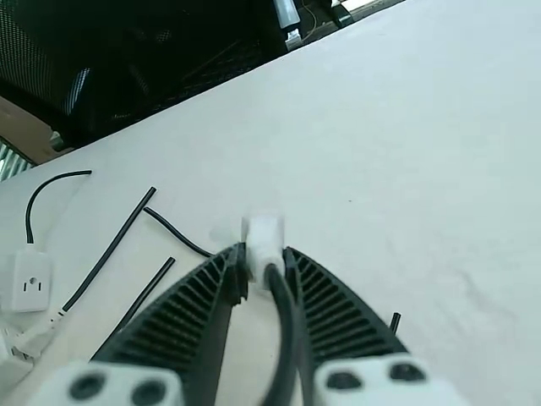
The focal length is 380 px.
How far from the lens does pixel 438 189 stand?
0.27 metres

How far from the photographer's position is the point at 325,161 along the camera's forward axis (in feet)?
1.03

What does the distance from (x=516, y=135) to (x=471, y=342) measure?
15.3 centimetres

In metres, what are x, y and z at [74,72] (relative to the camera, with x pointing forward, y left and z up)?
(0.614, 0.329, 0.210)

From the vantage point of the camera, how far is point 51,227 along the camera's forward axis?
0.38m

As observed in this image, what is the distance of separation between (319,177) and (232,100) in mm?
156

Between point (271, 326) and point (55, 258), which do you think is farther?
point (55, 258)

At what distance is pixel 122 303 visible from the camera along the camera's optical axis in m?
0.30

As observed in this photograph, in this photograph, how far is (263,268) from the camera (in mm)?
126

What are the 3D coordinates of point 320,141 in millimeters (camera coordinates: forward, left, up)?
(329, -35, 53)

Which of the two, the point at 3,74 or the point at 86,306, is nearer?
the point at 86,306

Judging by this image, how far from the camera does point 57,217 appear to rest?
0.39 meters

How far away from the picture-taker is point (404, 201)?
27.0 centimetres

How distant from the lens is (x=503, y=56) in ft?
1.05

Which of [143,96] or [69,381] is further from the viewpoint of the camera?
[143,96]

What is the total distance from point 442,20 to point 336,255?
0.882 ft
